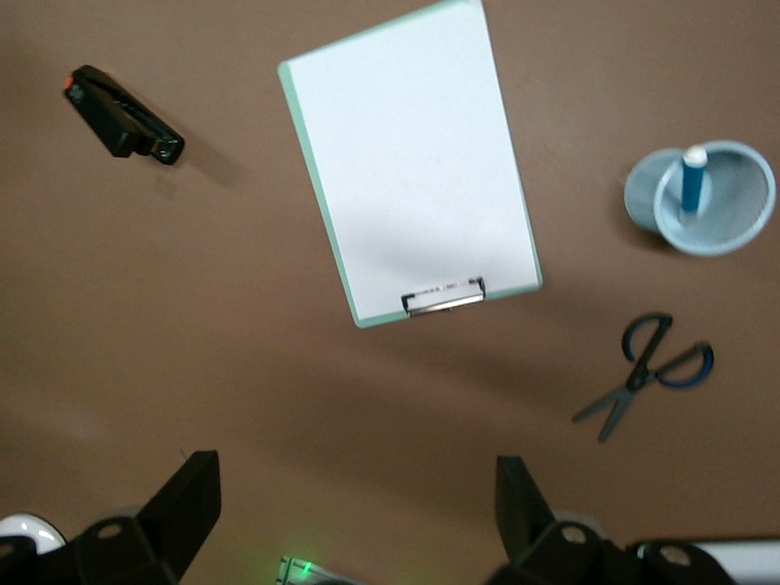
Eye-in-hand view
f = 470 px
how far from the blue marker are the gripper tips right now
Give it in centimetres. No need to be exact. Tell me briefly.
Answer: The Euclidean distance from the gripper fingertips to the blue marker is 35 cm.
